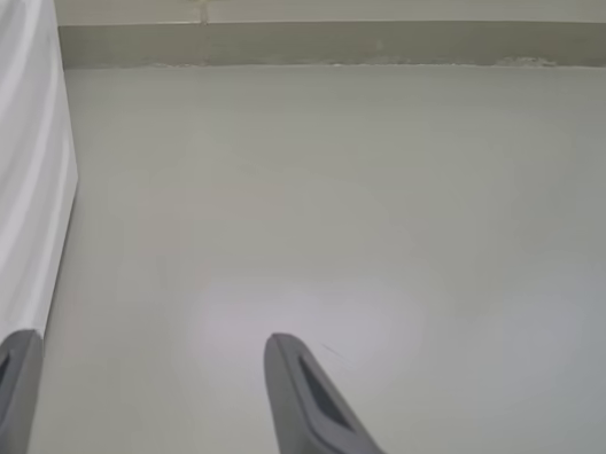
[request] camera to the spot at (316, 88) distance pls
[1] 87 cm
[2] 188 cm
[reply] [1]
[request] Give me the range from the camera to the spot at (413, 216).
[1] 68 cm
[2] 134 cm
[reply] [1]
[request] how far away is the spot at (568, 80) from the camera in this shot
[1] 96 cm
[2] 161 cm
[3] 272 cm
[reply] [1]
[request] Which is further into the scene, the spot at (65, 310) or the spot at (557, 130)?
[1] the spot at (65, 310)
[2] the spot at (557, 130)
[reply] [2]
[request] How much distance separates the camera from the spot at (497, 326)?
[1] 57 cm
[2] 125 cm
[reply] [1]
[request] What depth does the camera see the spot at (420, 259) at?
[1] 63 cm
[2] 42 cm
[3] 93 cm
[reply] [1]
[request] Not the pixel distance, the real one: how far is the spot at (557, 130) from the spot at (568, 80)?
[1] 15 cm
[2] 2 cm
[3] 3 cm
[4] 7 cm
[reply] [1]
